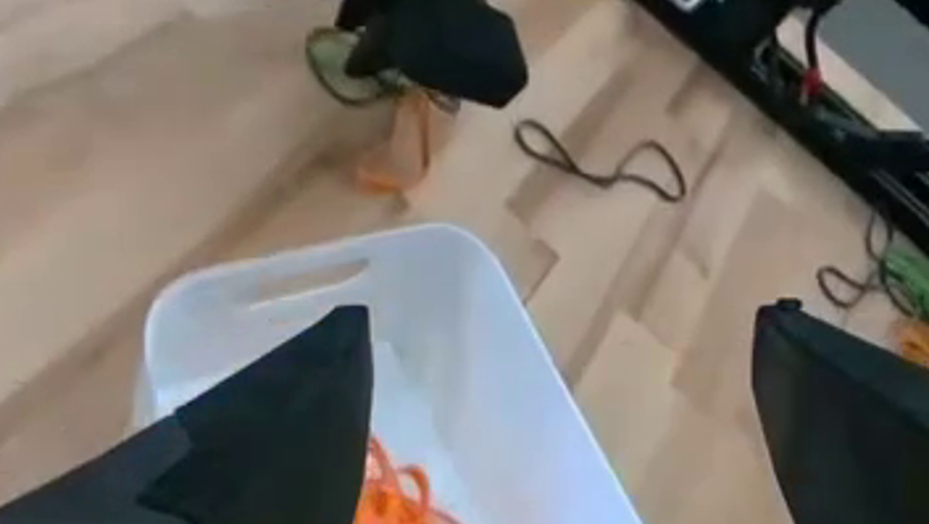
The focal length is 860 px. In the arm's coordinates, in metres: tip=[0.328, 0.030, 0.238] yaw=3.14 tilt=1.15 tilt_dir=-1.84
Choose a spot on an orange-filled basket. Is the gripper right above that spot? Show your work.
Orange-filled basket: pixel (548, 435)
Where the gripper would land: below the image
Offset right in the image ~ 0.114 m
Offset up in the image ~ 0.087 m
Image right, in the arm's axes = (cos(yaw), sin(yaw)) = (cos(3.14), sin(3.14)) = (-1.000, 0.002)
Image up, in the arm's axes = (-sin(yaw), cos(yaw)) = (-0.002, -1.000)
Move = offset right * image right + offset up * image up = 0.114 * (-1.000, 0.002) + 0.087 * (-0.002, -1.000) = (-0.114, -0.087) m
Goal = tip + move = (0.328, 0.030) + (-0.114, -0.087) = (0.214, -0.057) m
Length of the move = sqrt((-0.114)**2 + (-0.087)**2) = 0.143 m
Lined up (within 0.02 m)? 0.143 >= 0.02, so no
